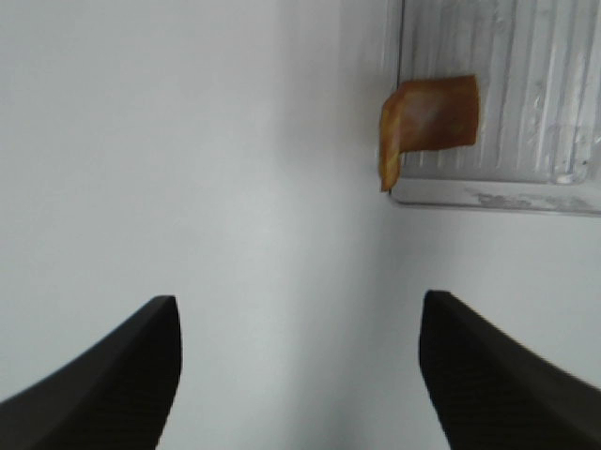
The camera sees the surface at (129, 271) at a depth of 0.31 meters.
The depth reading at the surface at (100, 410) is 0.07 meters.
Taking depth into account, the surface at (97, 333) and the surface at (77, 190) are 0.10 meters apart.
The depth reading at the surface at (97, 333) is 0.33 meters.
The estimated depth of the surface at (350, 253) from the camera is 0.30 meters.
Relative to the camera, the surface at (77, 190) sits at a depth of 0.30 meters.
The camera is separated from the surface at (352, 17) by 0.27 meters.
